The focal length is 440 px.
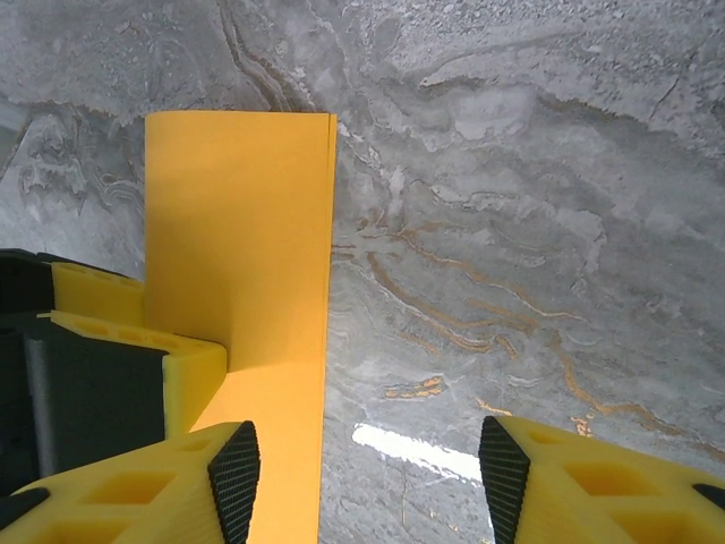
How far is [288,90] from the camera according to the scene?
180mm

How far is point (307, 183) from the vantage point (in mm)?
173

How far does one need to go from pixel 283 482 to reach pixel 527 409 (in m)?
0.107

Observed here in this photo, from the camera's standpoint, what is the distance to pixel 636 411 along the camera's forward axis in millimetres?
115

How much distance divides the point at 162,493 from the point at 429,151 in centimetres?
12.1

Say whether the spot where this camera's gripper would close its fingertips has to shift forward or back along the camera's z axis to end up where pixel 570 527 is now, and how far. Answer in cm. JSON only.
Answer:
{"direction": "back", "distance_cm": 3.8}

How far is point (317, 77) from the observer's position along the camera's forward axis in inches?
6.76

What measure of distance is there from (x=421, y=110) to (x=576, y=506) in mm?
124

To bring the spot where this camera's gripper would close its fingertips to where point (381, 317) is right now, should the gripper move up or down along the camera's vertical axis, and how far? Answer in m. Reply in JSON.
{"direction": "up", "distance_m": 0.019}

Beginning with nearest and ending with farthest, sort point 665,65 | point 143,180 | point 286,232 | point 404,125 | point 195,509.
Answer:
1. point 195,509
2. point 665,65
3. point 404,125
4. point 286,232
5. point 143,180

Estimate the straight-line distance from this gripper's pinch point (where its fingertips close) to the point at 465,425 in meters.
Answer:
0.059

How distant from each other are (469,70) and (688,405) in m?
0.112

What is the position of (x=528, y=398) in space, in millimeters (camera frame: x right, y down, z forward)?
(49, 37, 131)

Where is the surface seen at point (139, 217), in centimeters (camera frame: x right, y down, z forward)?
(-12.4, -3.1, 24.3)

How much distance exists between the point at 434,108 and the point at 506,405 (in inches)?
3.83

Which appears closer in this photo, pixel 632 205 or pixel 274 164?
pixel 632 205

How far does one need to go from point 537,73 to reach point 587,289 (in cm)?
6.4

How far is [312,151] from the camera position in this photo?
17.2 centimetres

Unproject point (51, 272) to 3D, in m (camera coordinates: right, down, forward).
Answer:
(-0.132, 0.000, 0.185)

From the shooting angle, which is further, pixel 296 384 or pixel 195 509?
pixel 296 384

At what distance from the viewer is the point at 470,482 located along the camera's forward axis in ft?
0.463

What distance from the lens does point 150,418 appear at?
140mm

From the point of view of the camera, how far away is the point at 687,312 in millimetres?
109

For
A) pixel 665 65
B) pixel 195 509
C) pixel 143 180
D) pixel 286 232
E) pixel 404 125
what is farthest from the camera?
pixel 143 180

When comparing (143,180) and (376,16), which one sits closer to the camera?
(376,16)

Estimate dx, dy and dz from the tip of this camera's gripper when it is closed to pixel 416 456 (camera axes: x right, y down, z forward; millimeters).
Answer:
(17, 28, 58)

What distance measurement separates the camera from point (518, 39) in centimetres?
13.0
